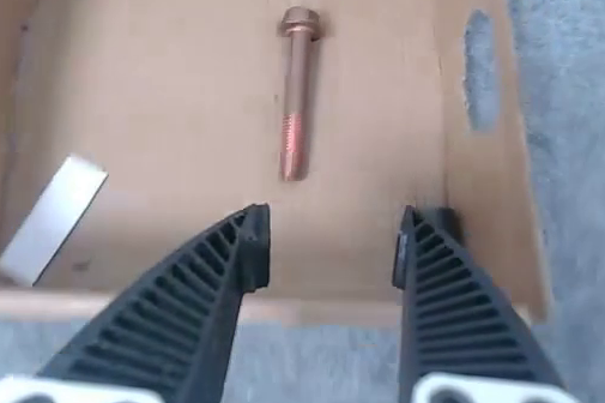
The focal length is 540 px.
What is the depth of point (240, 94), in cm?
22.9
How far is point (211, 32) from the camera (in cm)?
23.7
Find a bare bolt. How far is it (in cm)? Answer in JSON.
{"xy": [297, 92], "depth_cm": 21.9}
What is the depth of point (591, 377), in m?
0.203
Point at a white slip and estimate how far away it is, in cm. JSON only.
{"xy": [53, 218], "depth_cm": 21.0}
